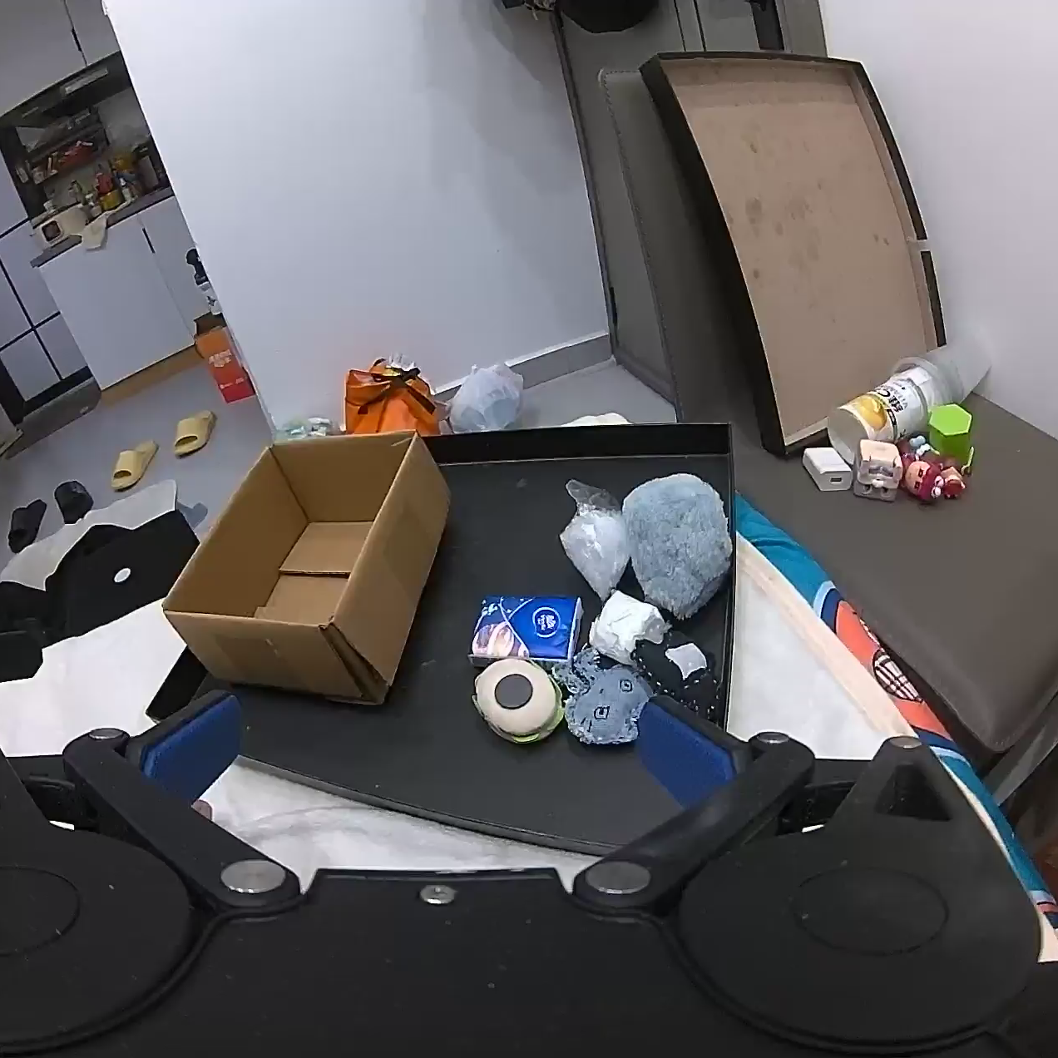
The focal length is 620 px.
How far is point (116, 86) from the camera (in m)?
1.849
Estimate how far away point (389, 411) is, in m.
1.280
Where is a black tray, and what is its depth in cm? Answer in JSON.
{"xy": [472, 774], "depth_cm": 37.2}
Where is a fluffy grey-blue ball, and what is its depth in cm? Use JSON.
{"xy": [677, 541], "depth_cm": 37.1}
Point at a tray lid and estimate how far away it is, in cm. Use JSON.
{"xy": [804, 234], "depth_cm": 50.9}
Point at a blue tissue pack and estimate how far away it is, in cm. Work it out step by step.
Pixel: (526, 629)
Opposite edges: (473, 629), (578, 631)
Span in the image = sqrt((578 - 473)^2 + (631 - 629)^2) = 105 px
Real span: about 7.3 cm
Depth = focal length * real span / span in the image = 620 * 7.3 / 105 = 43.1 cm
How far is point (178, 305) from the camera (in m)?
2.245
